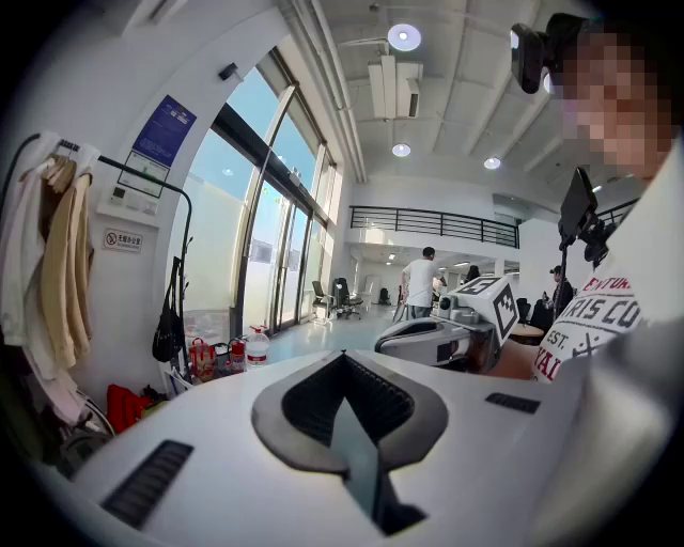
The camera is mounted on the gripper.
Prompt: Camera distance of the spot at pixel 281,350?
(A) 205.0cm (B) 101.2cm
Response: A

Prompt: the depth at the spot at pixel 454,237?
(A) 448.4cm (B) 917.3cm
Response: A

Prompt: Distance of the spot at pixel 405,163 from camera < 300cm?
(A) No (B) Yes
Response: A

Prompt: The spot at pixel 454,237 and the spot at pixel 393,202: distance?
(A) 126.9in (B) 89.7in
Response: B

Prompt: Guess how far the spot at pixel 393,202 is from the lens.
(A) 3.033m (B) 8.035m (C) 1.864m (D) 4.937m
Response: D

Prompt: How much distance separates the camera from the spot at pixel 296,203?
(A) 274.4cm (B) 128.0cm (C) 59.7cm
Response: A

